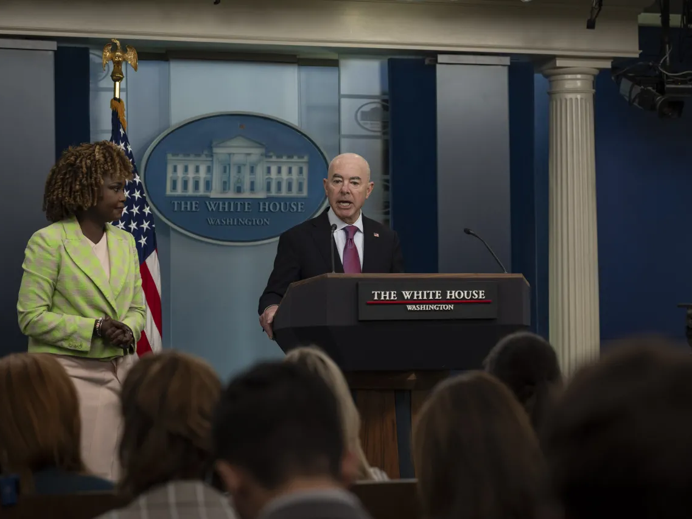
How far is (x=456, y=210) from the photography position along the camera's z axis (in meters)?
11.6

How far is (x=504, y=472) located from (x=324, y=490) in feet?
2.46

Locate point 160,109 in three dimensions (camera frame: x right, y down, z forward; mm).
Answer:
(-1161, -940, 12056)

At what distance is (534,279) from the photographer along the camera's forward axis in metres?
12.8

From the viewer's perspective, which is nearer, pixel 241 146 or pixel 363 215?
pixel 363 215

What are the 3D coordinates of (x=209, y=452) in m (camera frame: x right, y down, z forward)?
(-0.22, 0.31, 3.10)

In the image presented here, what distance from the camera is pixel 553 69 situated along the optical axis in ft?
39.7

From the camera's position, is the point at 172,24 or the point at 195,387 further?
the point at 172,24

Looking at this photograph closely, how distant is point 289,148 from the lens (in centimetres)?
1223

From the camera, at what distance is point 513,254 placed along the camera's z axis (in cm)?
1252

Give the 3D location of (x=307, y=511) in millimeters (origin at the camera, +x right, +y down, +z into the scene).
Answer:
(-40, 263, 2012)

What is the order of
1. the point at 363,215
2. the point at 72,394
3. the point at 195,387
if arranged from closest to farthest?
the point at 195,387
the point at 72,394
the point at 363,215

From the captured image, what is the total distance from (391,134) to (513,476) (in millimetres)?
9417

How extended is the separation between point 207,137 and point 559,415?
11.0 meters

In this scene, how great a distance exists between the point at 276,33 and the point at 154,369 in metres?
8.08

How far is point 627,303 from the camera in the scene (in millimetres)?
13730

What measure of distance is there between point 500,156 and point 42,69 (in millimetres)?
2876

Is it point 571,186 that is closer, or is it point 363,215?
point 363,215

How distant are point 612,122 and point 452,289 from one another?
800cm

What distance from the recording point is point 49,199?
7.39m

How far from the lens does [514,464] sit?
282 cm

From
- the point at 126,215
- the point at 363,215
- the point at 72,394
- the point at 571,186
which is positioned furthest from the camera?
the point at 571,186

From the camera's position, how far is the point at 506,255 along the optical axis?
11.7 m
